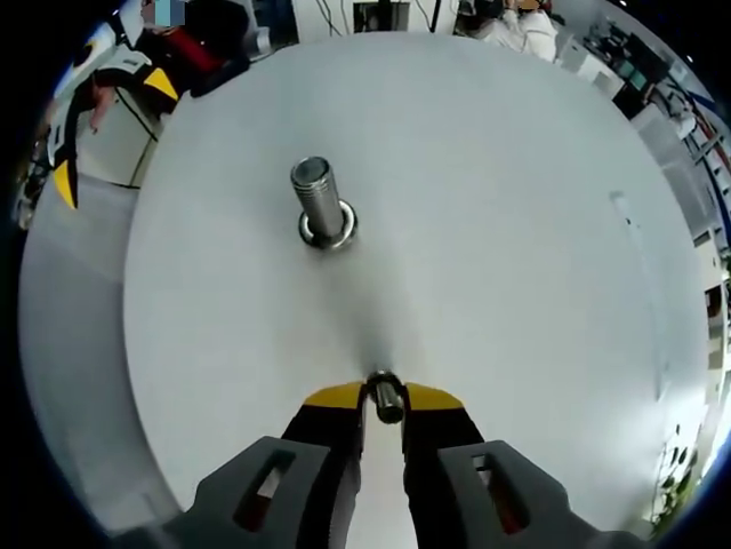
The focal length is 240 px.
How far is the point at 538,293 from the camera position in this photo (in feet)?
0.488

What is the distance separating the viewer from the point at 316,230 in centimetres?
13.5

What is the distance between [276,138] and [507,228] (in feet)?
0.702

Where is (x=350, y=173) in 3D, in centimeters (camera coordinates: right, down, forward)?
(-1.8, -8.2, 17.3)

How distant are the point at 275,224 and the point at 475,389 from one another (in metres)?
0.175

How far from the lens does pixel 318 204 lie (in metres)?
0.108

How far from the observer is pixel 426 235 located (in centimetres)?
15.9

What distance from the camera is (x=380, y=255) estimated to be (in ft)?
0.509

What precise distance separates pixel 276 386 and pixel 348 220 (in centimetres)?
11.3

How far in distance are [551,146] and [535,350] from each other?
22.9cm

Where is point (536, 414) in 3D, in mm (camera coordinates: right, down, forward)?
(117, 96, 126)

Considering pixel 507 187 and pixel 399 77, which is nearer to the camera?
pixel 507 187

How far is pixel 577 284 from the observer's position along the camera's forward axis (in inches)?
5.93

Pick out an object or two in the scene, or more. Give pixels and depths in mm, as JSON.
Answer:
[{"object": "counter", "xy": [514, 229], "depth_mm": 162}]

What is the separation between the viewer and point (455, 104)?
201mm

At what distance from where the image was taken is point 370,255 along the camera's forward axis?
0.155m

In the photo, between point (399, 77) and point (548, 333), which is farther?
point (399, 77)
